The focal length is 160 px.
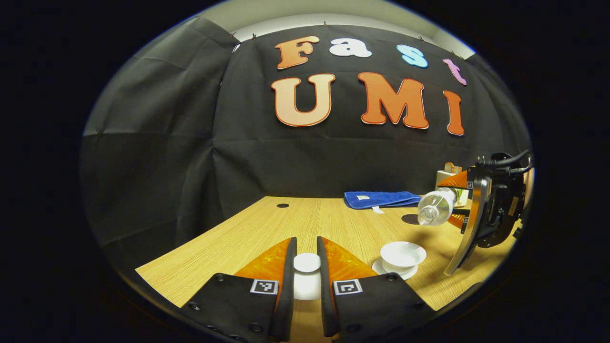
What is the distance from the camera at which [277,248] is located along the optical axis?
0.115 metres

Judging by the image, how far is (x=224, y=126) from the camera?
65.4 centimetres

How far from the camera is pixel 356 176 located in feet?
2.302

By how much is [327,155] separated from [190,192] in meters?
0.646

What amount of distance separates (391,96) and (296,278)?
82.1cm

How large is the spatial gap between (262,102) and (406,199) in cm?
87.0

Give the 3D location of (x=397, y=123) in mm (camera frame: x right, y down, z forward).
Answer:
(441, -278, 599)

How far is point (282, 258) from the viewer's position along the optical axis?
0.327 feet

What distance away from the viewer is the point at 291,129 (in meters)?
0.691

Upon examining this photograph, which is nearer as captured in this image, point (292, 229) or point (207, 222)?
point (292, 229)

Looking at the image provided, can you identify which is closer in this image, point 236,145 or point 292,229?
point 292,229

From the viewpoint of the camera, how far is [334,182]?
2.379ft

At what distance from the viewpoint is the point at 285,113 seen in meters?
0.682

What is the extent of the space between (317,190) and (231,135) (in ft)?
1.759

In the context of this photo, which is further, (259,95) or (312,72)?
(259,95)

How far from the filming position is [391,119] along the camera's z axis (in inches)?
23.64

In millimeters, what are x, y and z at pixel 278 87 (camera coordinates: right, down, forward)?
(-140, -503, 655)
